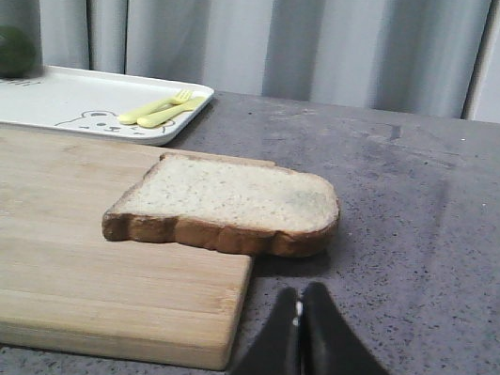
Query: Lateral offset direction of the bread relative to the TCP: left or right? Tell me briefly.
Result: My answer: left.
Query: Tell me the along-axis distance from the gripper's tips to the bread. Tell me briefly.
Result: About 17.7 centimeters, forward only.
